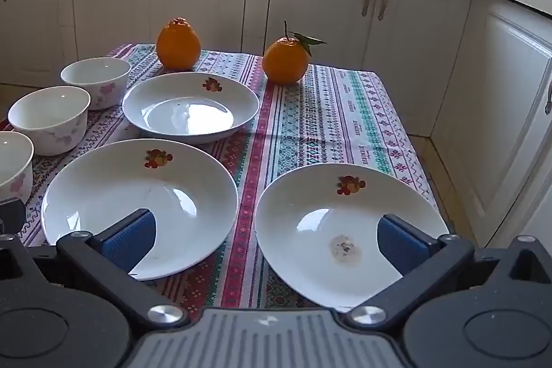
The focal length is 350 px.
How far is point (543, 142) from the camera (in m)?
0.66
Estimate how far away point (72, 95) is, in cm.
40.2
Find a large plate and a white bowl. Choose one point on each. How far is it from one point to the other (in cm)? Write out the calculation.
Large plate: pixel (195, 108), depth ≈ 49.2 cm
White bowl: pixel (51, 117), depth ≈ 39.2 cm
Gap in the image plane ≈ 18.1 cm
Depth gap = 49.2 - 39.2 = 10.0 cm
Distance = sqrt(gap in the image plane^2 + depth gap^2) = sqrt(18.1^2 + 10.0^2) = 20.7 cm
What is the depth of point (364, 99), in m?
0.59
